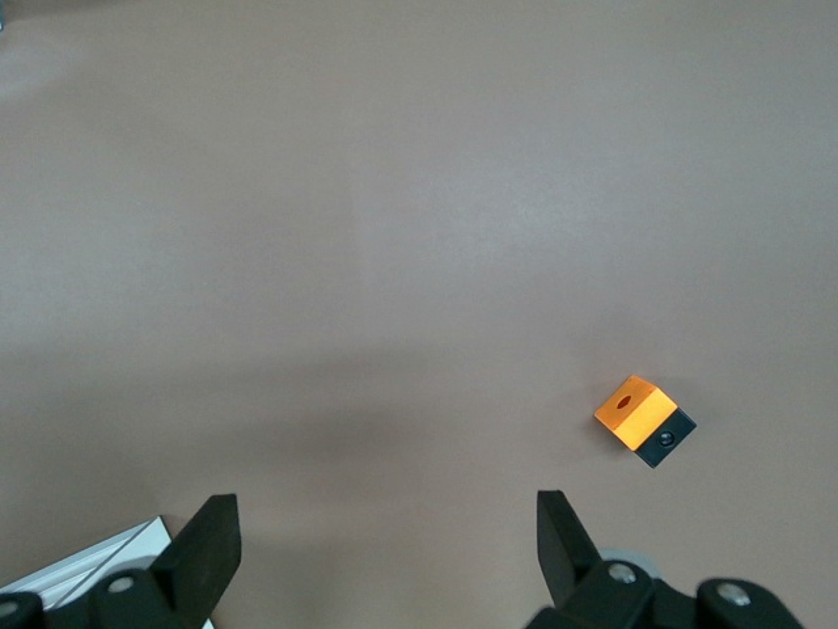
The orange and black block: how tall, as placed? 3.0 in.
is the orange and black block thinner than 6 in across Yes.
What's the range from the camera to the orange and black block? 22.1 in.
